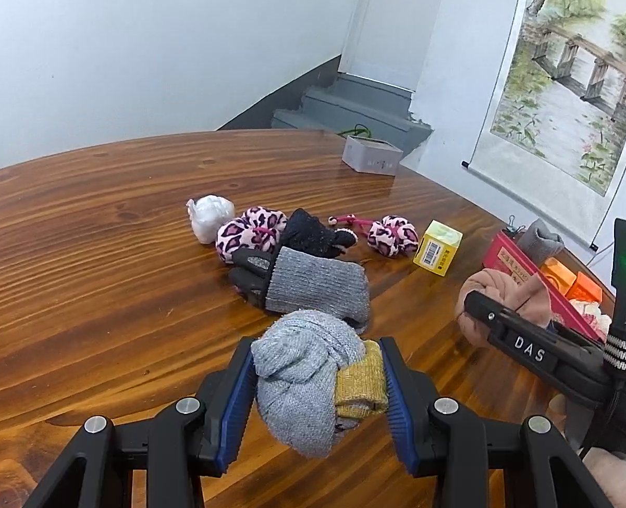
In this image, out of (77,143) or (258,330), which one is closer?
(258,330)

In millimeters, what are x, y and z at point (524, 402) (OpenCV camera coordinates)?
(194, 135, 224)

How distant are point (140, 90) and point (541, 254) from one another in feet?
6.129

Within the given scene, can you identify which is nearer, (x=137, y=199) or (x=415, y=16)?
(x=137, y=199)

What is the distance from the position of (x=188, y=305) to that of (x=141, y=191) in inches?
9.63

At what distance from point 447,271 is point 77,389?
0.409 meters

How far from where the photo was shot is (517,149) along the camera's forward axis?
1212mm

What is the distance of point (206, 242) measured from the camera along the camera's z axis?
0.322 m

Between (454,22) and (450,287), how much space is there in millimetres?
1693

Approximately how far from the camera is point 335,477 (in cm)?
16.0

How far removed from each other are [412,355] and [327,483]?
0.449ft

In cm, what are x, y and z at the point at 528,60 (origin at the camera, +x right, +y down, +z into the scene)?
(98.9, -90.7, 102.8)

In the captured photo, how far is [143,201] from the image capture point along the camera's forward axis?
382 mm

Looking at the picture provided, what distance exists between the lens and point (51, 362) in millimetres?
169

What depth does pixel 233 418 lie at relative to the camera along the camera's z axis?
72mm

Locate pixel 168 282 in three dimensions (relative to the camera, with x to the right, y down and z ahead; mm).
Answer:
(-132, 26, 271)

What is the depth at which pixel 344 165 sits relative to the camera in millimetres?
660

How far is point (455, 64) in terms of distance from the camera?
4.447ft

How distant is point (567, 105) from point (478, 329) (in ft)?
4.649

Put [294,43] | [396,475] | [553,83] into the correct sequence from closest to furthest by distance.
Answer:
[396,475] → [553,83] → [294,43]

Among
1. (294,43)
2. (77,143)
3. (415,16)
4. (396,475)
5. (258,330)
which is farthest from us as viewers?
(294,43)

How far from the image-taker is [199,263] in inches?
11.98

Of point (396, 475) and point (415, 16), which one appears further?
point (415, 16)
